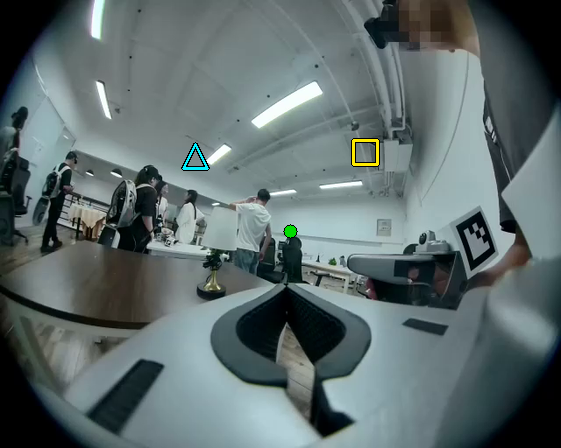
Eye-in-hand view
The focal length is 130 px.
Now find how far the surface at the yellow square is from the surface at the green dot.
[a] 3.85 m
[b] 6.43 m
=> a
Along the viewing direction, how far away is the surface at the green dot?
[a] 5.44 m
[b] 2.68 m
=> a
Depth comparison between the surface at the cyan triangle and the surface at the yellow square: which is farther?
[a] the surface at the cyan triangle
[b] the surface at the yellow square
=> a
